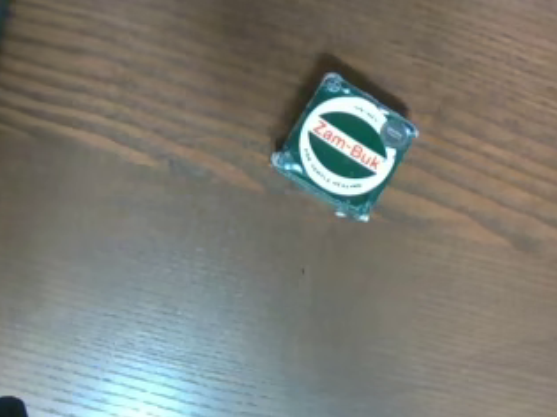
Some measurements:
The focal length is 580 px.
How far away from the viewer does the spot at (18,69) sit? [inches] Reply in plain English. The distance from the camera to the spot at (18,69) is 13.1 inches.
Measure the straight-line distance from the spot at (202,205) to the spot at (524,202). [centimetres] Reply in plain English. The distance separating the spot at (202,205) and the spot at (524,202) is roughly 20.2 centimetres.
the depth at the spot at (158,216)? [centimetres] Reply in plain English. The distance between the lens and the spot at (158,216) is 33.7 centimetres.
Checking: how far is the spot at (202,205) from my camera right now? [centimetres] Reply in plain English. From the lens, the spot at (202,205) is about 34.0 centimetres away.
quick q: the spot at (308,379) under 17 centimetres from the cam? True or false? false
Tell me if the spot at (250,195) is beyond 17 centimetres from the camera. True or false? true
